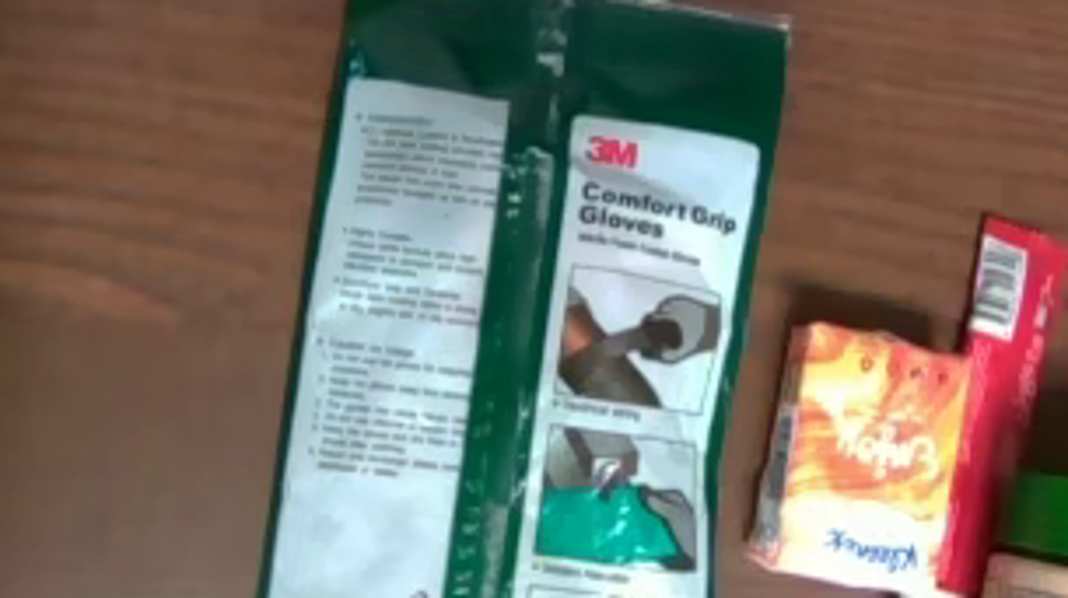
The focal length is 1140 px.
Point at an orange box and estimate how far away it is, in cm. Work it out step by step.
Pixel: (852, 512)
Edge pixels: (838, 583), (887, 336)
Size in the image = √((887 − 838)² + (583 − 336)²) = 252 px
Actual size ≈ 7.4 cm
Depth = focal length × actual size / size in the image = 1140 × 7.4 / 252 = 33.5 cm
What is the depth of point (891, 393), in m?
0.340
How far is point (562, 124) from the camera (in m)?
0.346
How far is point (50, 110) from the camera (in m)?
0.337
